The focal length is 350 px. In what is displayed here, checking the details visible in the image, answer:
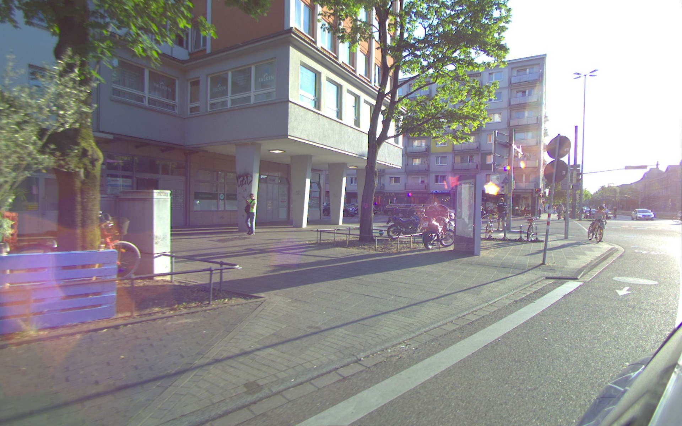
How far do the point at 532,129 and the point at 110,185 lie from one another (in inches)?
1966

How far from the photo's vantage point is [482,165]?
5065cm

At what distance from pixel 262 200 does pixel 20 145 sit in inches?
765

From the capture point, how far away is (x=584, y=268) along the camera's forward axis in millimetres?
8097

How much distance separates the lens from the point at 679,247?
12.7m

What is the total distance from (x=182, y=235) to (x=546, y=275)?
12.3m

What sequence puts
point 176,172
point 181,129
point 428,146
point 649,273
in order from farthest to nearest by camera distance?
point 428,146
point 176,172
point 181,129
point 649,273

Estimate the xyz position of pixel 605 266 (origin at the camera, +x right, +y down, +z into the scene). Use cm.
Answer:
(683, 141, 898)

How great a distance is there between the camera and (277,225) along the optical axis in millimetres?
19923

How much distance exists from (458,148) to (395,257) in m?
46.4

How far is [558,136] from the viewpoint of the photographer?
8967 millimetres

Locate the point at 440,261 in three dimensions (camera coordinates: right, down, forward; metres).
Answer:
(2.63, 1.27, 8.90)

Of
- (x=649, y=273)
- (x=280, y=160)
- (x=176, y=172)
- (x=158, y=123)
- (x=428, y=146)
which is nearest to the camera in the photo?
(x=649, y=273)

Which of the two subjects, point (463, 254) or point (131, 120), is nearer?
point (463, 254)

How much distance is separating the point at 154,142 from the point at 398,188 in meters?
45.5

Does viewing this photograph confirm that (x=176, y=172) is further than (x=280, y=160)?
No

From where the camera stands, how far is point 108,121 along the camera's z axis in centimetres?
1503

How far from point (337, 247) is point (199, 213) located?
10964mm

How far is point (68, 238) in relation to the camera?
16.0 feet

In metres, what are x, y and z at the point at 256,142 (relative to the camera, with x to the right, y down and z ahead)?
(-3.67, -2.91, 16.14)

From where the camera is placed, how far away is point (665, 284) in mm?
6753

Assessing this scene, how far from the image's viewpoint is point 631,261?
381 inches

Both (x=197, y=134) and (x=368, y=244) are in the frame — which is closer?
(x=368, y=244)
